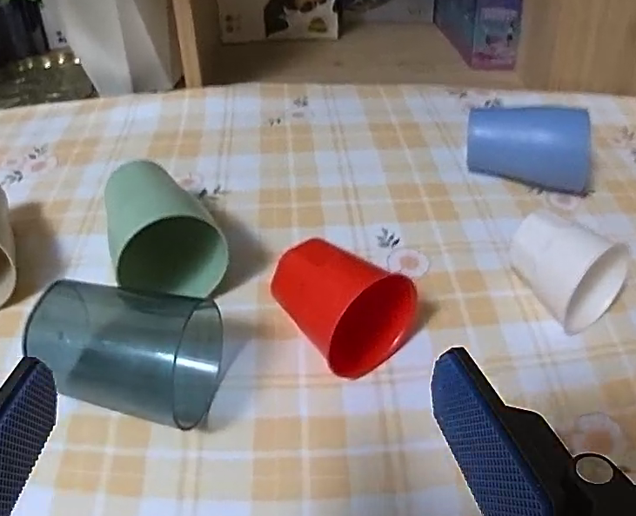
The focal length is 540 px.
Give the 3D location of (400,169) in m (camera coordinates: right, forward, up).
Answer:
(0.072, 0.456, 0.075)

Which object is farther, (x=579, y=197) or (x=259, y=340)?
(x=579, y=197)

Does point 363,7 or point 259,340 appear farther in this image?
point 363,7

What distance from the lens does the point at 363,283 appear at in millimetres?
273

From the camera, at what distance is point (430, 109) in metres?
0.539

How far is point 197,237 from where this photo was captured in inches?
13.94

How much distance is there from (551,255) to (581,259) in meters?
0.022

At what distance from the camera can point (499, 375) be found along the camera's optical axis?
0.303 m

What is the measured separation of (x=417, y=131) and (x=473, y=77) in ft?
0.704

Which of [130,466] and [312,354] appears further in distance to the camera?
[312,354]

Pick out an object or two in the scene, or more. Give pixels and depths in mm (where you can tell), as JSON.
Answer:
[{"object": "smoky teal tumbler", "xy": [127, 343], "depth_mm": 241}, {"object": "blue cup", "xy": [532, 148], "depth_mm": 408}, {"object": "red cup", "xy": [344, 304], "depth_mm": 267}, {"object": "white cup", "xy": [571, 269], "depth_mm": 298}, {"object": "green cup", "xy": [166, 230]}]

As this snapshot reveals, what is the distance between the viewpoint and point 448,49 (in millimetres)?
717

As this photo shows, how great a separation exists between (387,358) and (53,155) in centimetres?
37.9

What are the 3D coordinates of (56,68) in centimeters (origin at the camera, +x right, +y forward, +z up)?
(-38.8, 70.4, 28.6)

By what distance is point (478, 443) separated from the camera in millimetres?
97

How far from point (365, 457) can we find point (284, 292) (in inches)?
4.09

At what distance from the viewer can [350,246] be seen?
1.259ft

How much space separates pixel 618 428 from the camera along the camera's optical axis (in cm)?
27.1
